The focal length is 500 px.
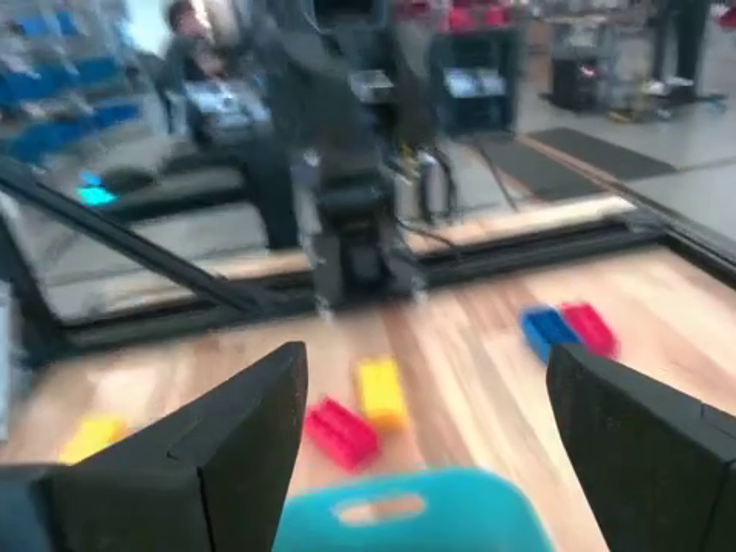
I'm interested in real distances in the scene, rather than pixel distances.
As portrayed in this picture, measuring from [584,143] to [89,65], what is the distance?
4.381 metres

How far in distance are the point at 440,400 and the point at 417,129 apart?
23.8cm

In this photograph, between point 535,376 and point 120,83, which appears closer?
point 535,376

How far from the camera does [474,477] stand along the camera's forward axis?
0.254 metres

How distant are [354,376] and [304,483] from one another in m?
0.120

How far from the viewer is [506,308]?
52.3 cm

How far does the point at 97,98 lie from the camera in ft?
15.340

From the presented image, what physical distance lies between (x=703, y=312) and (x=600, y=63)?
15.410 ft

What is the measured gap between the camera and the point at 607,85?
4.384m

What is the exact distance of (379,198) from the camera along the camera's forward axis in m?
0.514

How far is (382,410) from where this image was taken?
39.0 cm

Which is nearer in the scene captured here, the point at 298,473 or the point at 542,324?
the point at 298,473

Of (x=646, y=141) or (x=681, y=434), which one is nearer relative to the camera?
(x=681, y=434)

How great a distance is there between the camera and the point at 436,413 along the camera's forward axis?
40.6 centimetres

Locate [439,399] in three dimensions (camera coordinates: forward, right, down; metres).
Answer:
(0.420, 0.061, 0.105)

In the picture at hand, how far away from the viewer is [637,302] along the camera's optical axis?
1.632 feet

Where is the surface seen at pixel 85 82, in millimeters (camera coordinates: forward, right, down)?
(4565, -2582, -1772)

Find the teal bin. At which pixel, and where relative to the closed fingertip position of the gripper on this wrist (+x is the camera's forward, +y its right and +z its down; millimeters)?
[407, 514], offset (158, 8, 111)
